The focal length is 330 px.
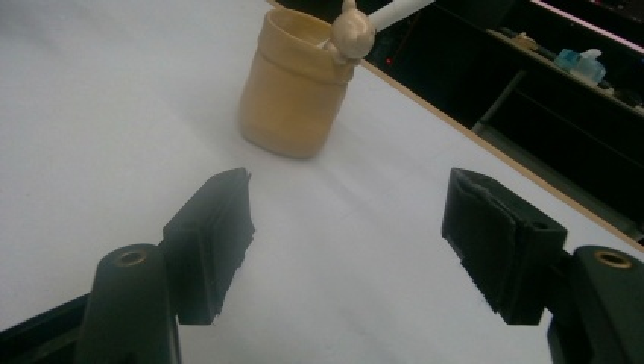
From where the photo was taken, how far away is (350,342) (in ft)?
0.484

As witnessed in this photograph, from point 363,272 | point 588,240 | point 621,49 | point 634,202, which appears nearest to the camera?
point 363,272

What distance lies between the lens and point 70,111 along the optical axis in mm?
190

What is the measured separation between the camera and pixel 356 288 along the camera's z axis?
0.171 m

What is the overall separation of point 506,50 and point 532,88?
532 mm

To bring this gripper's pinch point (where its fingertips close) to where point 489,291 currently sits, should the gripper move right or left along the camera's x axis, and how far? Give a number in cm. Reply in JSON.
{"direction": "right", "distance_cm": 3.2}

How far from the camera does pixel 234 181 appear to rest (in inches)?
3.59

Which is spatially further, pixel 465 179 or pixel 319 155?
pixel 319 155

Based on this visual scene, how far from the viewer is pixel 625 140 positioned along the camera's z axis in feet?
4.166

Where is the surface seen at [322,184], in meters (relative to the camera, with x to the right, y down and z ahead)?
(0.001, 0.002, 0.228)

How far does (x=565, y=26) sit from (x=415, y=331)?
64.04 inches

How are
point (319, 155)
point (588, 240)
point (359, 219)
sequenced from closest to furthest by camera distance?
1. point (359, 219)
2. point (319, 155)
3. point (588, 240)

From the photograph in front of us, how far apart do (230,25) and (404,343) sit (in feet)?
1.280

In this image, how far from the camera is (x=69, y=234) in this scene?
0.136 meters

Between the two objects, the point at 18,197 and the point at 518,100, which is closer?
the point at 18,197

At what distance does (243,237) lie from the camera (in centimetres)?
9.3

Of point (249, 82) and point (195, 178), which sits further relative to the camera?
point (249, 82)

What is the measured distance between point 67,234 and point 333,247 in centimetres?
12.4

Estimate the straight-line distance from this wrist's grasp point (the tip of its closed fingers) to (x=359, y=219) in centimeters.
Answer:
10.5

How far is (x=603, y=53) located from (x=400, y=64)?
0.896 metres

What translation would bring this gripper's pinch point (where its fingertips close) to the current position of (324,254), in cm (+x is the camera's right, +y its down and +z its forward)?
(-0.7, 3.3, 6.9)

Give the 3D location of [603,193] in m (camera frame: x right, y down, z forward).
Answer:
(1.183, 0.049, 1.373)

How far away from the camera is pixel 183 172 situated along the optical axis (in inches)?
7.38

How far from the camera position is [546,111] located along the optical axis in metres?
1.395

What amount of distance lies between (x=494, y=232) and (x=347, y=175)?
0.568ft

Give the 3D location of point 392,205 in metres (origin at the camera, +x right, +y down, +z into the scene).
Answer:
(0.052, 0.017, 0.241)

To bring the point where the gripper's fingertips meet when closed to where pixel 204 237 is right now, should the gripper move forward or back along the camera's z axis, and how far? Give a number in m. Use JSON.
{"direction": "back", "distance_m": 0.043}
